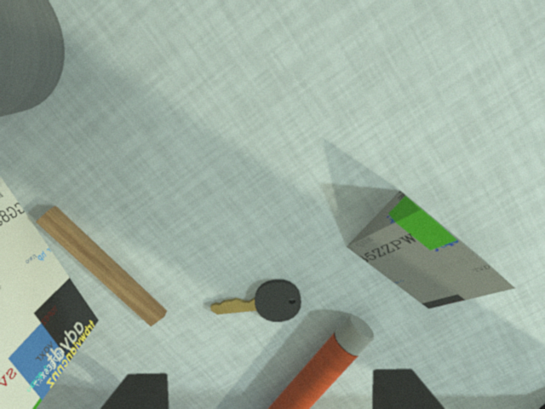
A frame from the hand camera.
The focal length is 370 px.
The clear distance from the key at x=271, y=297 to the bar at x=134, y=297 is 2.7 centimeters.
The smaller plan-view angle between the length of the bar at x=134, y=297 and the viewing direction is 40 deg.
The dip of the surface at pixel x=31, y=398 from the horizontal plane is 90 deg.
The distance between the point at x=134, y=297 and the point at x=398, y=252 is 14.8 centimeters.
